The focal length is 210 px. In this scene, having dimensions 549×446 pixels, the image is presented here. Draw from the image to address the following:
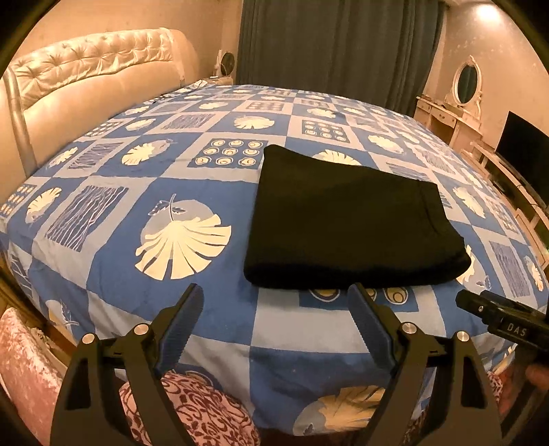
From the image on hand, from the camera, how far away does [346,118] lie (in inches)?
30.07

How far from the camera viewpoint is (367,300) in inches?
3.63

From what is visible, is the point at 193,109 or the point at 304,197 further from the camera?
the point at 193,109

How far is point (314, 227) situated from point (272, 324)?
10.4cm

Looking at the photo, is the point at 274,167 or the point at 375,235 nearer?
the point at 375,235

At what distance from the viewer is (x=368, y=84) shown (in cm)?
221.1

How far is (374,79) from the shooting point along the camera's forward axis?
2139 mm

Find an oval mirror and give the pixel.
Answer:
[463, 86]

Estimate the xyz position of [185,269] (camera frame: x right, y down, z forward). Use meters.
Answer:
(-0.096, 0.044, 0.209)

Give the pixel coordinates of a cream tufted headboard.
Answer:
[89, 79]

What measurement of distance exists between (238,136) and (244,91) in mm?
883

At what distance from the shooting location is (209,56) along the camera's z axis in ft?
5.968

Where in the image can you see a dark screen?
[525, 150]

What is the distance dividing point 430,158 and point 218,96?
103.5 centimetres

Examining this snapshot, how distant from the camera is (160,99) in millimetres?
914

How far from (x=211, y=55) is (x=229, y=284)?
2.891 meters

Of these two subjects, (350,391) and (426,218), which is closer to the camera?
(350,391)

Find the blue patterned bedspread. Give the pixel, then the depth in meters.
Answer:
(172, 192), 0.307 meters

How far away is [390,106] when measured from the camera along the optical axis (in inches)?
92.45

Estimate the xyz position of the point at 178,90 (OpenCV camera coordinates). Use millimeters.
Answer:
(-670, -972, 1118)

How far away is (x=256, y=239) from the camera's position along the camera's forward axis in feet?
0.647
